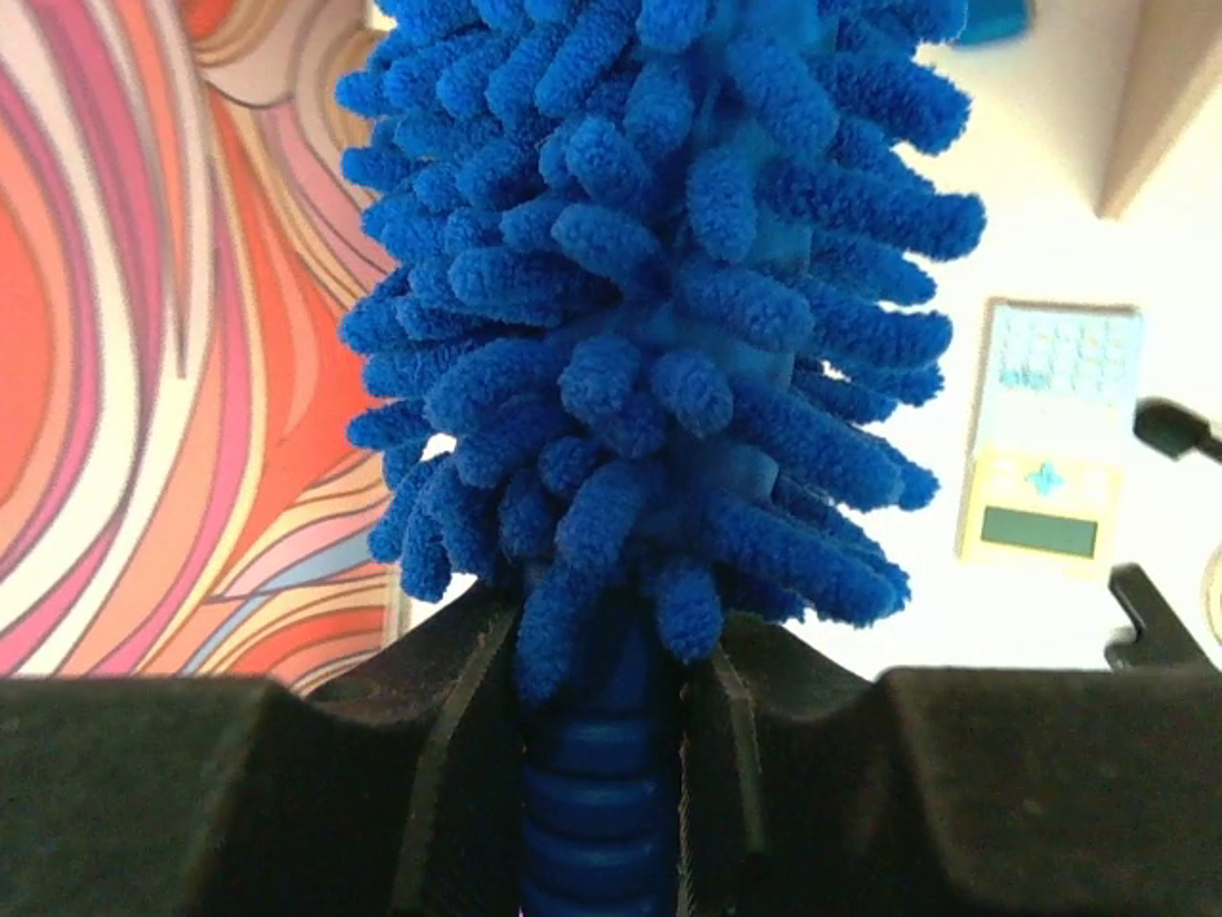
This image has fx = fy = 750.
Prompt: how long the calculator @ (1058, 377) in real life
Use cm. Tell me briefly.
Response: 15.5 centimetres.

